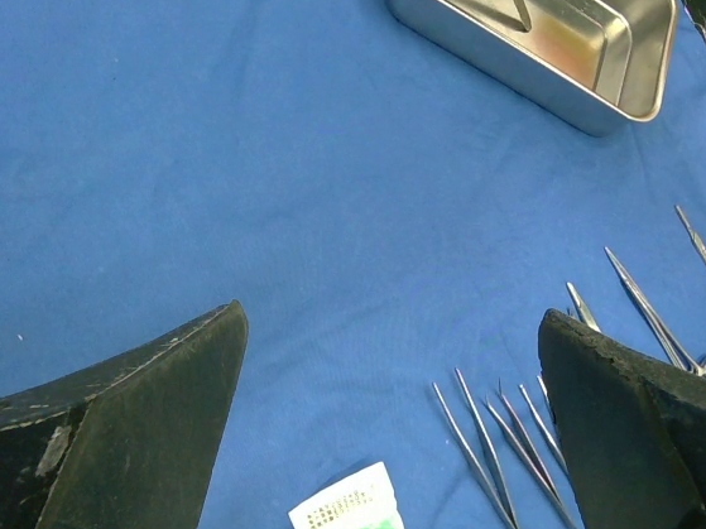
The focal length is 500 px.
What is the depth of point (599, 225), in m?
0.400
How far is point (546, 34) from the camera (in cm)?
42.6
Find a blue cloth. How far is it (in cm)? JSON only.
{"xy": [225, 125], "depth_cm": 31.1}
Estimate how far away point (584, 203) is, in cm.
39.8
